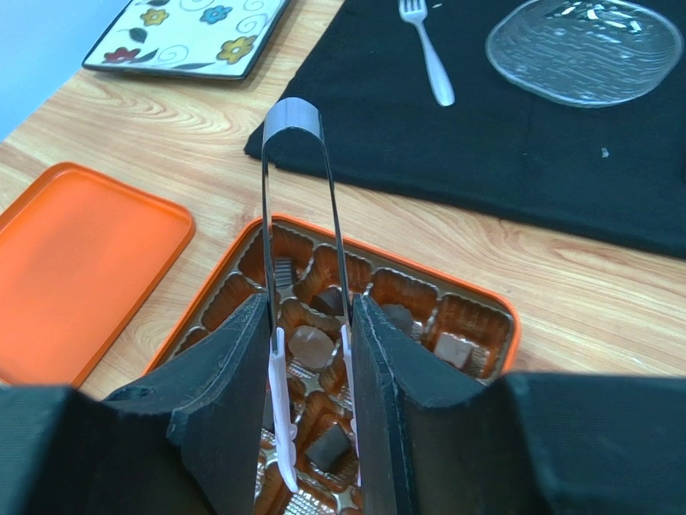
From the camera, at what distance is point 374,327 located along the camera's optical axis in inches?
4.37

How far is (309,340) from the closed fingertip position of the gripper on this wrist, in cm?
15.0

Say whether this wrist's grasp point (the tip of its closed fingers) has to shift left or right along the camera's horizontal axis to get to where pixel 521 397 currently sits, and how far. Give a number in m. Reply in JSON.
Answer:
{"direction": "right", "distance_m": 0.025}

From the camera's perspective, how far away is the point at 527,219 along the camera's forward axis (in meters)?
0.352

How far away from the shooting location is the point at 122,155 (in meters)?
0.443

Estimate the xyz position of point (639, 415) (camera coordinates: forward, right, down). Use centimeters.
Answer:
(3.4, 2.1, 1.1)

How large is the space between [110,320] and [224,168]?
6.58 inches

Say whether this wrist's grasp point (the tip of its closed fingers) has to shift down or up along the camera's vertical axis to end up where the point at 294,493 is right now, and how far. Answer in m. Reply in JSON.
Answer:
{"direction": "down", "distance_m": 0.110}

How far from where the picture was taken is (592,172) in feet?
1.200

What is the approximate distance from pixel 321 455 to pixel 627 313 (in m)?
0.218

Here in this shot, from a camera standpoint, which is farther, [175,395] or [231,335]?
[231,335]

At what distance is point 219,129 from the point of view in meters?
0.447

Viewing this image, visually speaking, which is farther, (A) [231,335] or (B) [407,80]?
(B) [407,80]

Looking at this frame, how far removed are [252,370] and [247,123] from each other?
15.33 inches

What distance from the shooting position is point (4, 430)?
3.0 centimetres

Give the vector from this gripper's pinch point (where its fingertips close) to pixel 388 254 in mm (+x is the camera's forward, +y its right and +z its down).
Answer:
(139, 39, -18)

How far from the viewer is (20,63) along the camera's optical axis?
1.710ft

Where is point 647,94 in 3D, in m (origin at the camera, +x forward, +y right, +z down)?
(0.403, 0.255, -0.137)

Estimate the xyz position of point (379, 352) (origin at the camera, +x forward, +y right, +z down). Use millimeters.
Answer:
(95, 7, 19)

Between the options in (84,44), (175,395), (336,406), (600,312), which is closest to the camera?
(175,395)

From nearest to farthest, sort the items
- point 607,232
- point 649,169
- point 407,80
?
point 607,232 < point 649,169 < point 407,80

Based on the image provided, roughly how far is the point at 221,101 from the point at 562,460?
493 mm

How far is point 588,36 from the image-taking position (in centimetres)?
44.3

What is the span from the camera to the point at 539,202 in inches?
13.92

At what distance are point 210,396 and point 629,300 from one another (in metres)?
0.326

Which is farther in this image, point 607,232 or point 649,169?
point 649,169

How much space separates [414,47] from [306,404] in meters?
0.374
